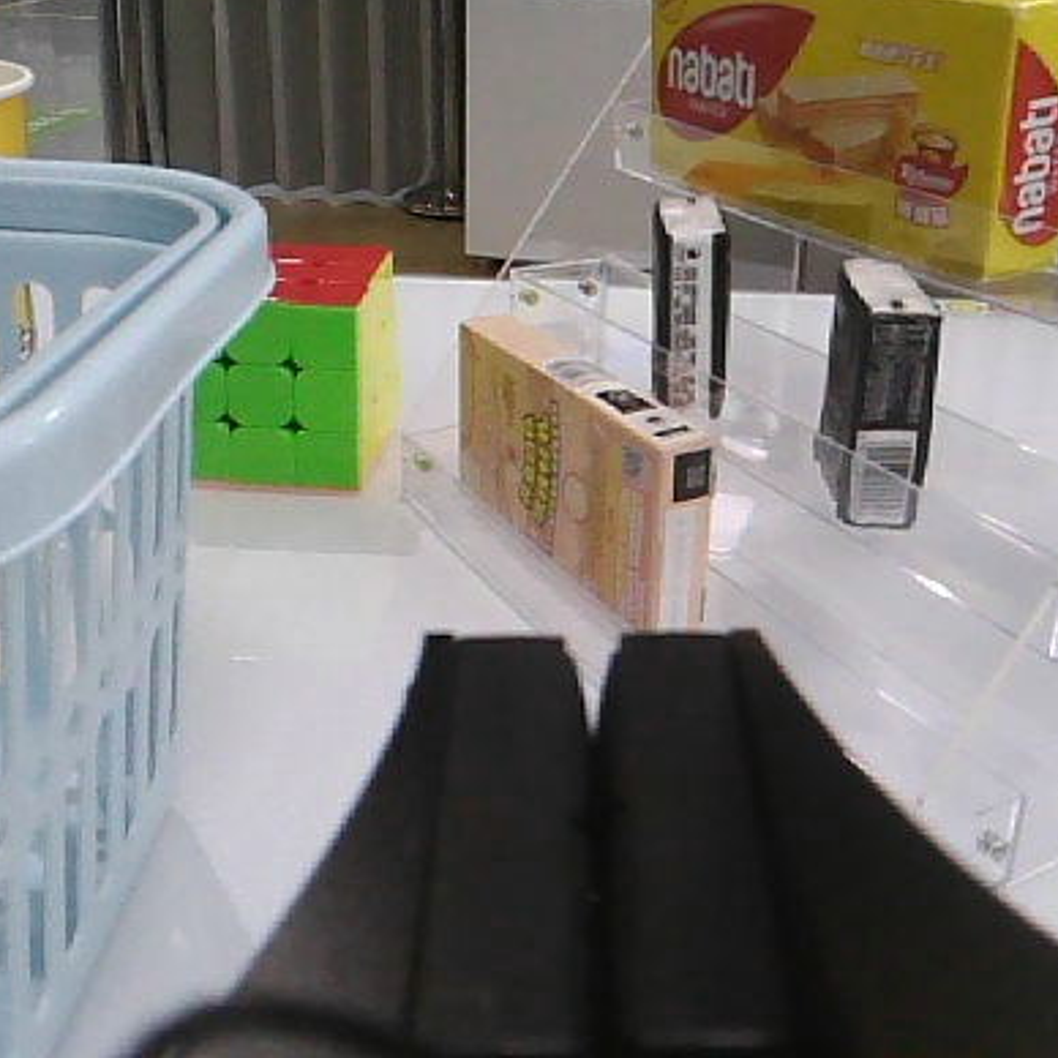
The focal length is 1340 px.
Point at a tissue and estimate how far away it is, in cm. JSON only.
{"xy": [882, 391], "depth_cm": 41.5}
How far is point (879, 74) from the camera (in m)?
0.466
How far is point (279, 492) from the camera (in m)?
0.609
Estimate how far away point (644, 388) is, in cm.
51.3
